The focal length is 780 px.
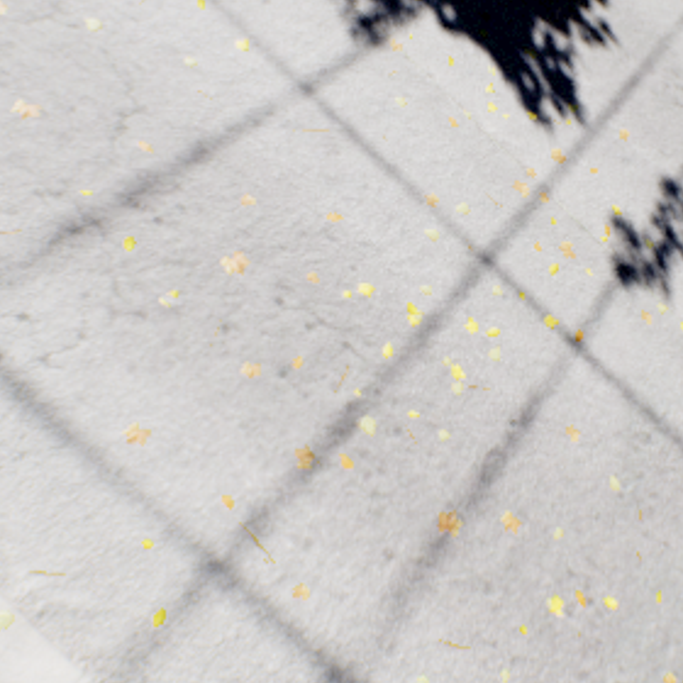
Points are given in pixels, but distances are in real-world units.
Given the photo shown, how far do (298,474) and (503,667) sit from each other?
1.58 m

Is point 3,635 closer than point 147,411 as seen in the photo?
Yes

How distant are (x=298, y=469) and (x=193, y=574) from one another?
73cm

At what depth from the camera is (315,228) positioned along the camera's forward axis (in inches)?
203

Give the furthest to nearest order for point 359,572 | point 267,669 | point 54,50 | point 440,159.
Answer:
1. point 440,159
2. point 54,50
3. point 359,572
4. point 267,669

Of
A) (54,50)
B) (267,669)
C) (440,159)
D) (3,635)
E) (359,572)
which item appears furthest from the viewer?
(440,159)

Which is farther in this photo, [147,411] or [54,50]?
[54,50]

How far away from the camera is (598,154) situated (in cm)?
645

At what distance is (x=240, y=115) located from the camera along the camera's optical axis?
526cm

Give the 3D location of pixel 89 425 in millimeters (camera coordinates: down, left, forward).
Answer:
(373, 1202, 4280)

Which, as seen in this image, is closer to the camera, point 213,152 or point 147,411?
point 147,411

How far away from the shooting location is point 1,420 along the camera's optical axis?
416cm

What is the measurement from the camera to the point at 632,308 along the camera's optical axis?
593 centimetres

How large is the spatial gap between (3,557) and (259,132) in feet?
9.25

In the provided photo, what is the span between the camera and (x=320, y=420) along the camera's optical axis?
4709 millimetres

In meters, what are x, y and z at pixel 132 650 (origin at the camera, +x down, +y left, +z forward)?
(1.35, 0.89, 4.02)

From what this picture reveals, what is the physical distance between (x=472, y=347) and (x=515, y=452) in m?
0.74

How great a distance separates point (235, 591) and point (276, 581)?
210 mm

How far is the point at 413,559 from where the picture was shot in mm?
4614

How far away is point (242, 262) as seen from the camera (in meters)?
4.87

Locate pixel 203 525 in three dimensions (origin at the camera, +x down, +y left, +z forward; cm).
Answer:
(88, 64, 430)

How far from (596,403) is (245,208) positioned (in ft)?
9.10

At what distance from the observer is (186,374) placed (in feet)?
14.9
